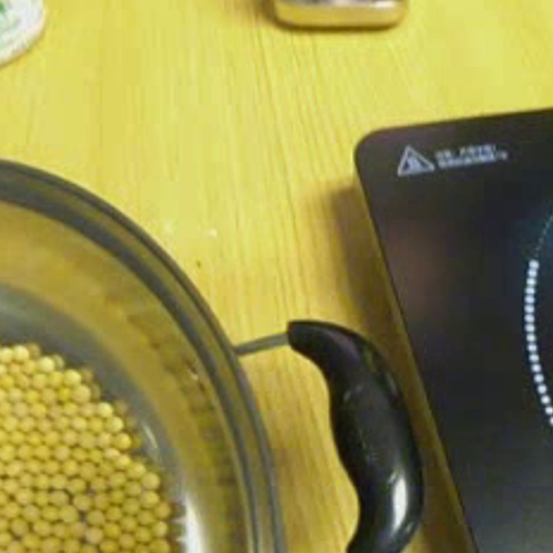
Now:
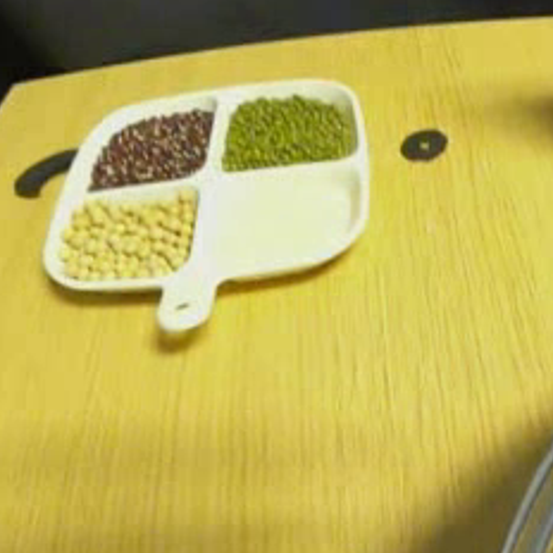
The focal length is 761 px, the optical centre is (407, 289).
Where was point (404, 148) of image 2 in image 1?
out of view
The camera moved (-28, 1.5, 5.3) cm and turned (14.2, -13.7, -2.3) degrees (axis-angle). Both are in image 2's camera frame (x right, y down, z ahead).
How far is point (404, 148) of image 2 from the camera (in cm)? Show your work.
Same point in image 1: out of view, so can't triangulate
Depth ≈ 40.2 cm
